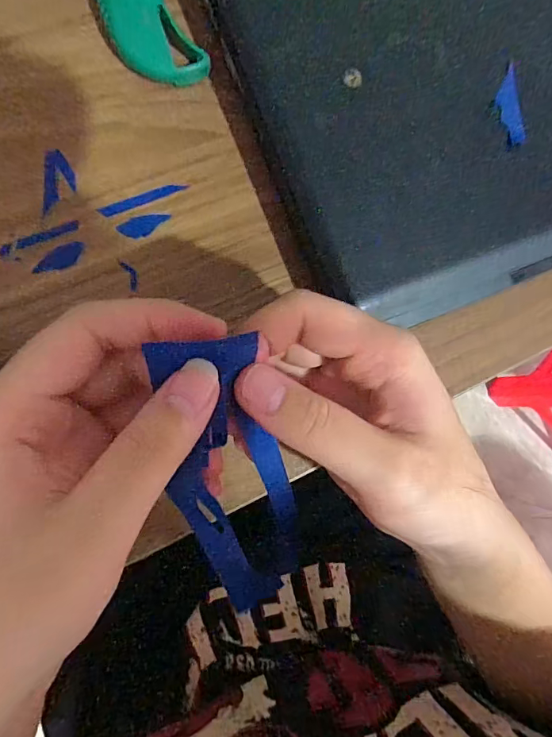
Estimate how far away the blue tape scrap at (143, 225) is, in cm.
24.3
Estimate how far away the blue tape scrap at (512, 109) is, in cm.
24.2
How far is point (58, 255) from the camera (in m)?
0.234
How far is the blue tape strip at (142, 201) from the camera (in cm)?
24.4
